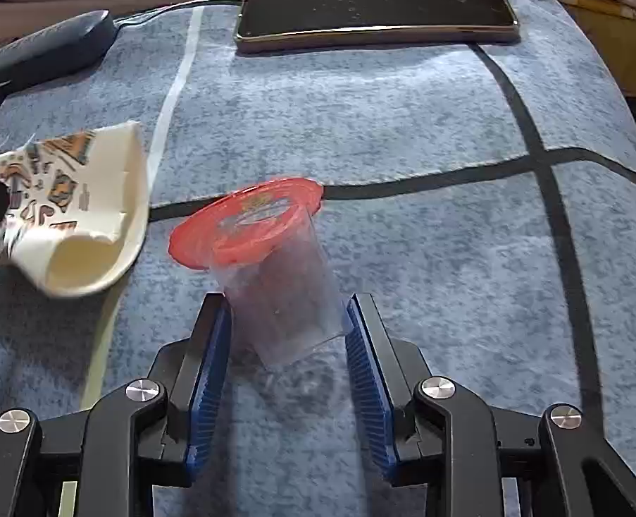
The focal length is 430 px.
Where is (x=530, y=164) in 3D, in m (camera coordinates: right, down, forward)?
(0.075, -0.031, 0.138)

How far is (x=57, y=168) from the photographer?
15.6 centimetres

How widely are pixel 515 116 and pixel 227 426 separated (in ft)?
0.48

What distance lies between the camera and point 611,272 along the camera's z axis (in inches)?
4.55

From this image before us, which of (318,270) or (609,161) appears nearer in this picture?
(318,270)

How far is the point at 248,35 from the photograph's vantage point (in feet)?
0.69

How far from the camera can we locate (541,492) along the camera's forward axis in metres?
0.06

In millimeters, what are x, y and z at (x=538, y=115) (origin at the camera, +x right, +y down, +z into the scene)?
(87, -52, 147)

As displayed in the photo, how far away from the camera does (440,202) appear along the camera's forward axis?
0.468ft

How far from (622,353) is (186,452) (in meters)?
0.12

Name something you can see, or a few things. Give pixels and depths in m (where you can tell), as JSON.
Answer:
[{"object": "clear plastic cup", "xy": [287, 297]}, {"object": "red lid", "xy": [248, 220], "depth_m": 0.111}]

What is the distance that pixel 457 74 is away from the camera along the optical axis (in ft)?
0.56

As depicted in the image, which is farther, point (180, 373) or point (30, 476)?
point (180, 373)

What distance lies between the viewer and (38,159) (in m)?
0.16

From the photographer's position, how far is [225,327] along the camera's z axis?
0.11 meters

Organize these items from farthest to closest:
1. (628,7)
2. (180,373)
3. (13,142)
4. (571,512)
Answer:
1. (628,7)
2. (13,142)
3. (180,373)
4. (571,512)

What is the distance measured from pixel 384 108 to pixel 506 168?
0.189ft

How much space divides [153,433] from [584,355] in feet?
0.37
